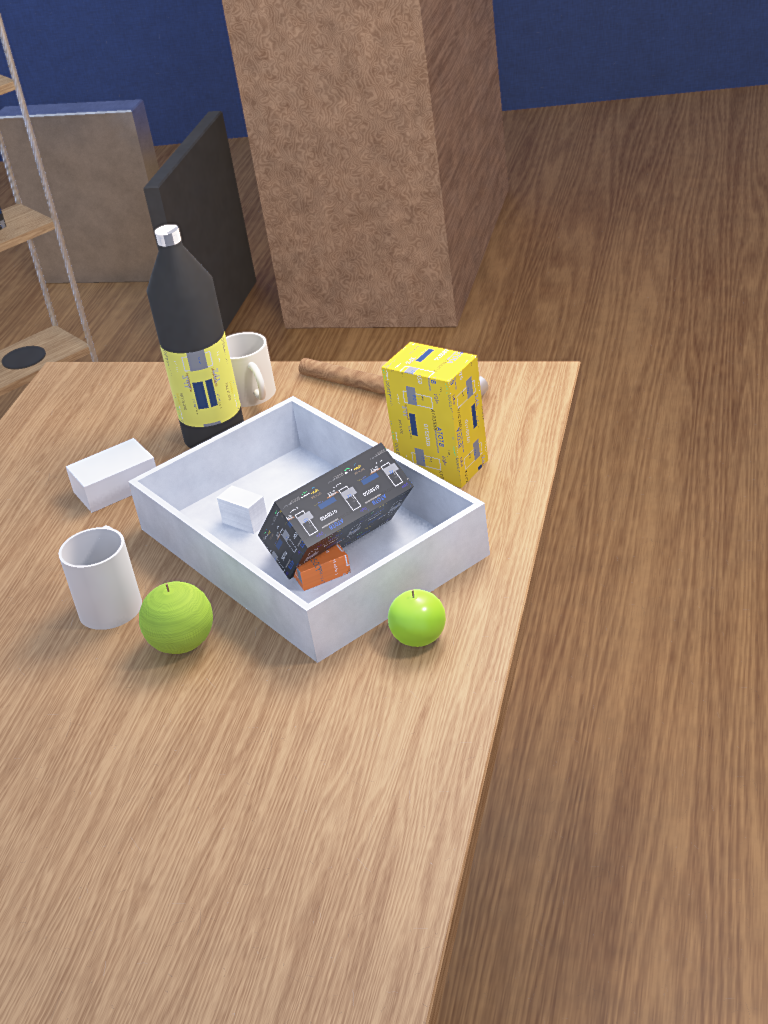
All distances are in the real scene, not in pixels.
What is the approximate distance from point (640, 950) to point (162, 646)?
98.4cm

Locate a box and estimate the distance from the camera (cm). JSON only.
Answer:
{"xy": [335, 508], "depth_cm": 166.7}

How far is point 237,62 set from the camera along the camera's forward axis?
11.548 feet

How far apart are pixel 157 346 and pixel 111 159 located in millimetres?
579

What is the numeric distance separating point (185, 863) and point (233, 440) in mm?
660

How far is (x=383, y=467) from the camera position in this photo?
1708 mm

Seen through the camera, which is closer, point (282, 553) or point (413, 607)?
point (413, 607)

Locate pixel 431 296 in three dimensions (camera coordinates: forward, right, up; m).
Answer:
(3.784, 0.125, 0.566)

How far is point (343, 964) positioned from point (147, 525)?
0.731 meters

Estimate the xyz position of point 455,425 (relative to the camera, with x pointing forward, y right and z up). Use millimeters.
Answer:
(1780, 88, 107)

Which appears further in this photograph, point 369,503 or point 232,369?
point 232,369

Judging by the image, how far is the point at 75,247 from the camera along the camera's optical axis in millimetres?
4290

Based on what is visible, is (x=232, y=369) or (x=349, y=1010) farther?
(x=232, y=369)

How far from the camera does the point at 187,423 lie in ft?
6.460

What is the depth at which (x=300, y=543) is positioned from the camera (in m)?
1.644

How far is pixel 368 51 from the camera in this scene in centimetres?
342.9

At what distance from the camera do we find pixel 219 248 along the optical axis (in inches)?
154.21

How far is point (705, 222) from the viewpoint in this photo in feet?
13.586
